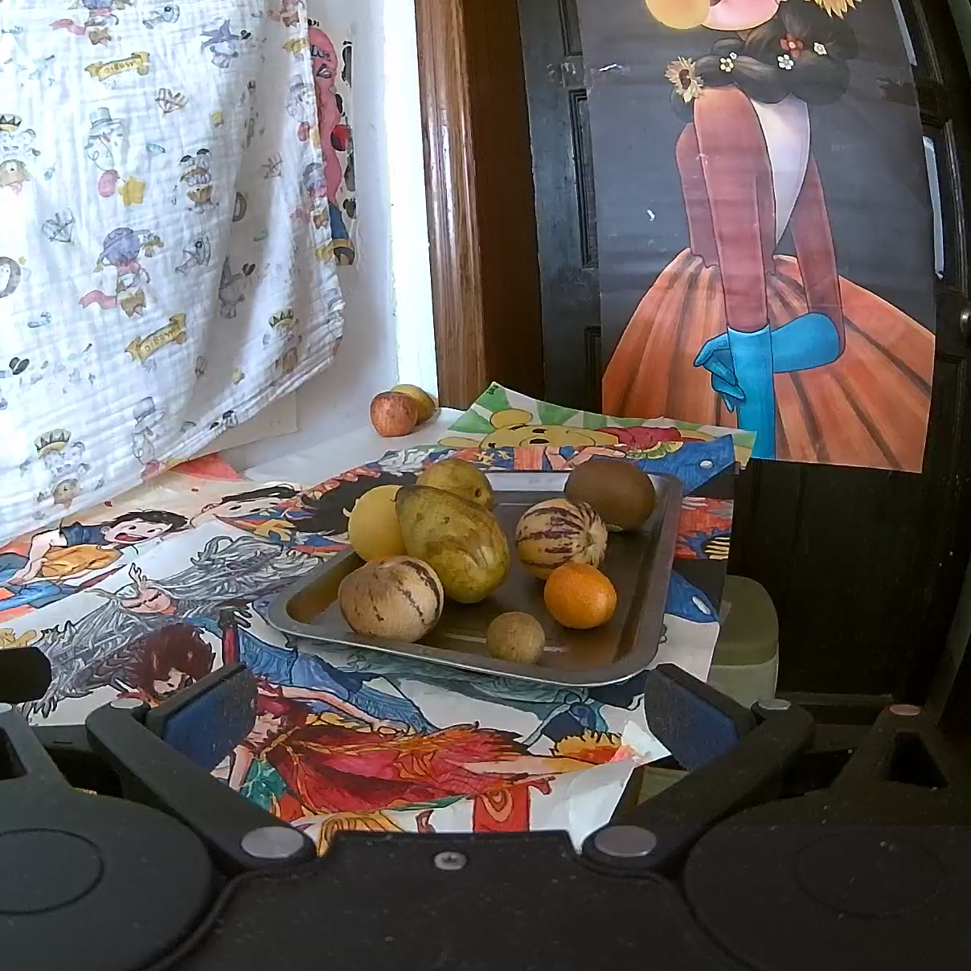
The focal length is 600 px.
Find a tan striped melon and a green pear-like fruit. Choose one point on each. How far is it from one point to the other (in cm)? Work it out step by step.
Tan striped melon: pixel (557, 534), depth ≈ 32.7 cm
Green pear-like fruit: pixel (450, 534), depth ≈ 31.6 cm
Gap in the image plane ≈ 5.9 cm
Depth gap = 32.7 − 31.6 = 1.1 cm
Straight-line distance = √(gap in the image plane² + depth gap²) = √(5.9² + 1.1²) = 6.0 cm
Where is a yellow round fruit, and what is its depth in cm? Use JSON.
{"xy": [374, 523], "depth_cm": 36.2}
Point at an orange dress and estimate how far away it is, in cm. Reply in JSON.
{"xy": [861, 411], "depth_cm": 82.2}
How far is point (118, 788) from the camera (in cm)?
7.3
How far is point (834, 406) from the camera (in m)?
0.839
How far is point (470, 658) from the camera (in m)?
0.258
